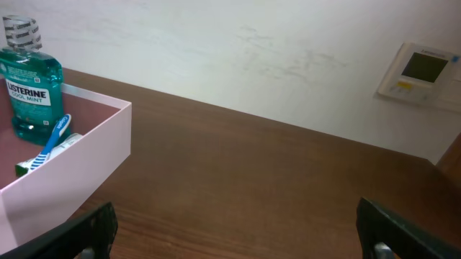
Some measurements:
Question: What lateral offset separates the box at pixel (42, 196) from the gripper's fingertips? Round it.
Answer: Left 17 centimeters.

Question: Would the gripper have to move left or right to meet the teal bottle?
Answer: Left.

Question: Given the gripper's current pointing direction, how far ahead of the fingertips is the teal bottle? Round it.
Answer: About 22 centimeters.

